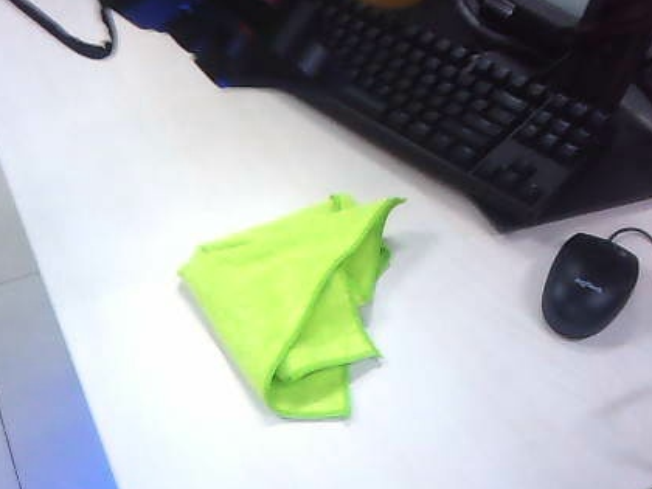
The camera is 44.2 cm above the tabletop.
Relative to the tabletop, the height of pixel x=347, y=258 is 3.2 cm.
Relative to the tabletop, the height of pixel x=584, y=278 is 3.2 cm.
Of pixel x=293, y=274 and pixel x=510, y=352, pixel x=510, y=352 is lower.
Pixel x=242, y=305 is 2.9 cm above the tabletop.
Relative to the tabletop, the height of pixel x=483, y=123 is 4.8 cm.
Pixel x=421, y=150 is 3.2 cm above the tabletop.
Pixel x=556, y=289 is 2.2 cm above the tabletop.
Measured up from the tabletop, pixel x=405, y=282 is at 0.0 cm.
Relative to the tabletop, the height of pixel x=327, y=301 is 2.8 cm.
